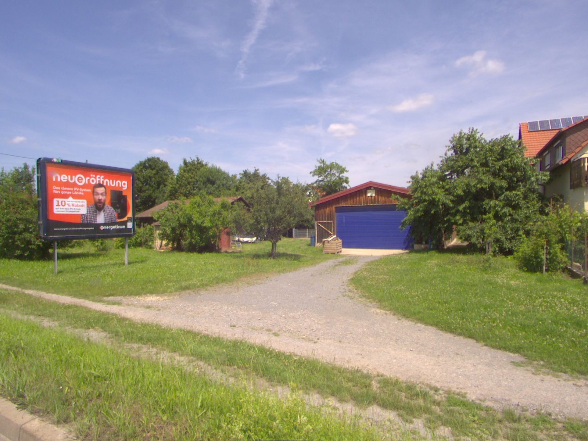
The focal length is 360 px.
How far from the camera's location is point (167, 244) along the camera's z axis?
22.1 metres

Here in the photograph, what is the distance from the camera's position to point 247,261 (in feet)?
53.1

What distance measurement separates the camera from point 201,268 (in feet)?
45.4

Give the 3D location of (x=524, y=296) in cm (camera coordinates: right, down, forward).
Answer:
(546, 173, 883)

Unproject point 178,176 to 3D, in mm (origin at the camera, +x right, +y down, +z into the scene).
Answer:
(-17255, -6189, 52829)

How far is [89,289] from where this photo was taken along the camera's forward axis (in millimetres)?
10086

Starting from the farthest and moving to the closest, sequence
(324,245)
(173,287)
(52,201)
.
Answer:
(324,245) > (52,201) > (173,287)

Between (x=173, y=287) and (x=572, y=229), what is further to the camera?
(x=572, y=229)

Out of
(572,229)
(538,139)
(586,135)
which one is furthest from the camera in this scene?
(538,139)

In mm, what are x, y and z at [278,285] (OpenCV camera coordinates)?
(-530, 2061, 11776)

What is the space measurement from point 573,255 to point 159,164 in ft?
185

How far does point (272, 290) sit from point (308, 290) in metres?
1.09

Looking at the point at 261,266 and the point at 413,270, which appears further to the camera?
the point at 261,266

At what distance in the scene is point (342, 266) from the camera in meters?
17.6

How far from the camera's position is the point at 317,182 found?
2342 inches

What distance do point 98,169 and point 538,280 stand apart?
16.0 m

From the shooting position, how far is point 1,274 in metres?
12.7

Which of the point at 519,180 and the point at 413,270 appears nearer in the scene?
the point at 413,270

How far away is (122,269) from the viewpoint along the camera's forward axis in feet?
43.7

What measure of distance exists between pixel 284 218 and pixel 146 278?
10.0 meters

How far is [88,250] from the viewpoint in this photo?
22.2 m

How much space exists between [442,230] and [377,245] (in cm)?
668

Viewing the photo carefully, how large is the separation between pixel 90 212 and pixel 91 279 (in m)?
3.33
